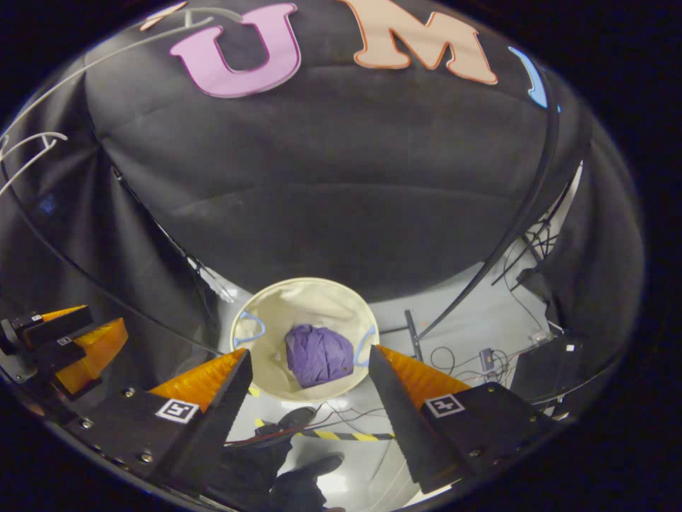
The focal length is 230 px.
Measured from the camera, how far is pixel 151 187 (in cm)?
40.6

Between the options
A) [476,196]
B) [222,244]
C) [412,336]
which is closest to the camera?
[476,196]

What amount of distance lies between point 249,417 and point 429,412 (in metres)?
0.880

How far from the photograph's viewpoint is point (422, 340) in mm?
822

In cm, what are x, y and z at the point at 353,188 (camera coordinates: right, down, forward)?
(3.3, -18.3, 52.1)

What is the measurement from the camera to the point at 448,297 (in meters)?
0.947

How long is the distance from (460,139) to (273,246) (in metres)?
0.604

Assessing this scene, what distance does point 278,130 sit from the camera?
391 millimetres

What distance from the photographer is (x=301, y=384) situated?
0.626 m

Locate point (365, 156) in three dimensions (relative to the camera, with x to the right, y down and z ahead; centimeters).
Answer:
(6.0, -24.5, 45.2)

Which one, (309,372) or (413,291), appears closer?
(309,372)

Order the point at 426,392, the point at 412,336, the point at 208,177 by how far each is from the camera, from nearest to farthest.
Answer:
1. the point at 426,392
2. the point at 208,177
3. the point at 412,336

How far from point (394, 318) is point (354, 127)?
2.646ft

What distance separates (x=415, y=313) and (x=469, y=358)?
0.334 meters

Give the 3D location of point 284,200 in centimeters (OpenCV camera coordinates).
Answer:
(-13.8, -15.7, 54.0)

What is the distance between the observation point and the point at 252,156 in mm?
431

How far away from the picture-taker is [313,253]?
696mm

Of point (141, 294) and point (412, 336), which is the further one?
point (412, 336)

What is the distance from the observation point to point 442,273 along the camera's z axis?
831mm

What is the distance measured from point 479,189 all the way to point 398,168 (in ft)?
0.811

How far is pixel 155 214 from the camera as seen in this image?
1.535 feet

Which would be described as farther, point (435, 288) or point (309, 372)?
point (435, 288)

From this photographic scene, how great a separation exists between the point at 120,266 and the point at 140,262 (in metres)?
0.077
